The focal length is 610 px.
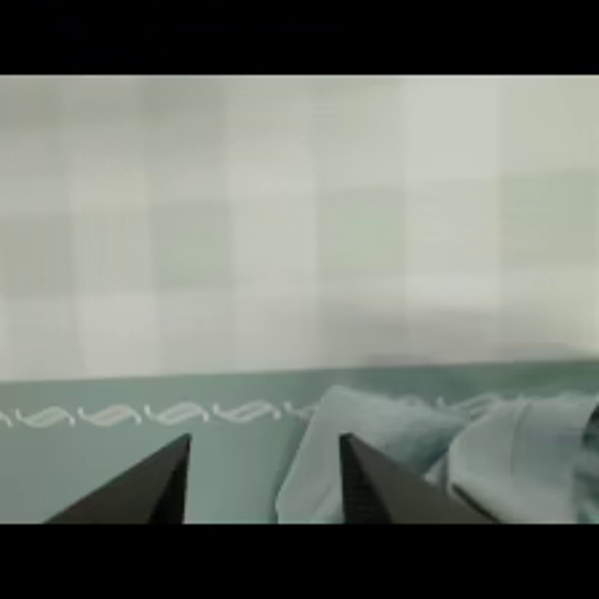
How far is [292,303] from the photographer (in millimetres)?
292

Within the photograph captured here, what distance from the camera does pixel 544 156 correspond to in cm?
26.8

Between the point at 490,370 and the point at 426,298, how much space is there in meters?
0.044

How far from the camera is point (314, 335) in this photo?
29.2 cm

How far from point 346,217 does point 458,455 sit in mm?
120

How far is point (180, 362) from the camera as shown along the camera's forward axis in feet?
1.001

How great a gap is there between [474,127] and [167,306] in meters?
0.163

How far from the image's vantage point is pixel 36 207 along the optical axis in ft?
1.010

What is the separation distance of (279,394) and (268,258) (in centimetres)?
6.6

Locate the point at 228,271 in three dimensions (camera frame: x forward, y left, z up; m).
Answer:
(0.295, 0.015, 0.030)

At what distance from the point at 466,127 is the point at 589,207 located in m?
0.064

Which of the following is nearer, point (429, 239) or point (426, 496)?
point (426, 496)

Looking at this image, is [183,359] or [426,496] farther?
[183,359]

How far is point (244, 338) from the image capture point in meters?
0.298

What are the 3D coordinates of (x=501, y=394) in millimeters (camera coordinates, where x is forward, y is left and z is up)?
(281, -110, -28)

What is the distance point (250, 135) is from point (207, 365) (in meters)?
0.111

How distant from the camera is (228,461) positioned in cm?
30.8

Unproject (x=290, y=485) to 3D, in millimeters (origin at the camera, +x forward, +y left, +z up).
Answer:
(302, -15, -75)

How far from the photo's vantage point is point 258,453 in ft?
0.999

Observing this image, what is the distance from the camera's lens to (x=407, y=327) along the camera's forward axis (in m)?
0.285
